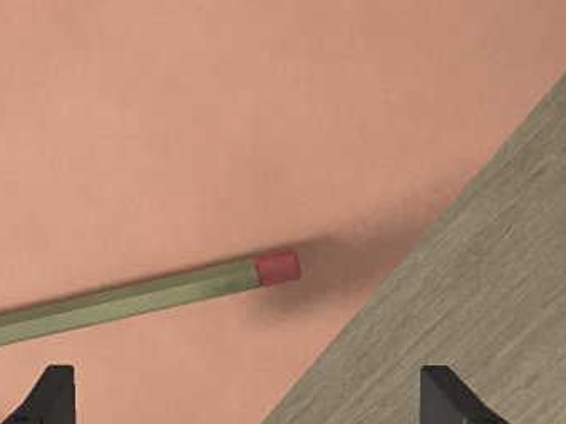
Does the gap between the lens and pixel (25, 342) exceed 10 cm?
yes
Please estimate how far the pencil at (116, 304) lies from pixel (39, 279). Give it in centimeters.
Around 2.8 cm, point to point.
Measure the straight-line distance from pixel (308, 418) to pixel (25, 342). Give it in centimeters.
Looks like 87.6 cm.
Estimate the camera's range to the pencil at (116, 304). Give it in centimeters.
Roughly 17.1 cm.
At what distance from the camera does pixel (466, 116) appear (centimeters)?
Around 18.1 cm.
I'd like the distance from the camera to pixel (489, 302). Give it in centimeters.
99.4 cm or so.
